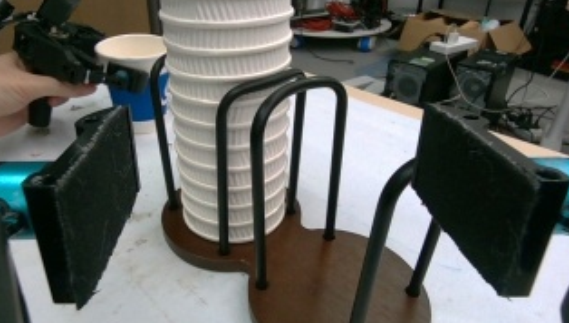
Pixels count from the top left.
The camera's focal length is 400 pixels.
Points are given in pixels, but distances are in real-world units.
How far does the spot at pixel (109, 0) sit from the spot at pixel (95, 9)? Somewhere around 0.3 ft.
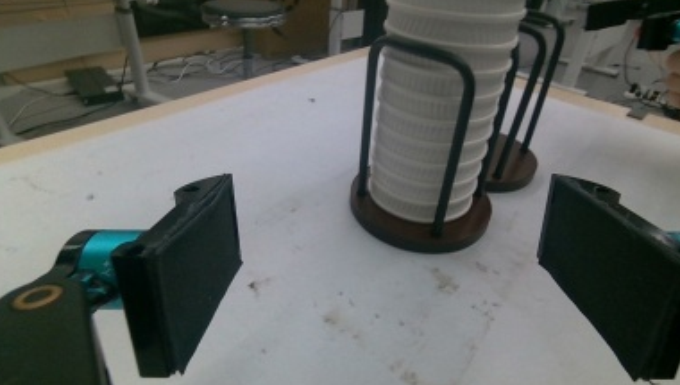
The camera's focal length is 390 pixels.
How far does the spot at pixel (115, 8) sit from the spot at pixel (557, 119)? Somewhere around 6.1 ft.
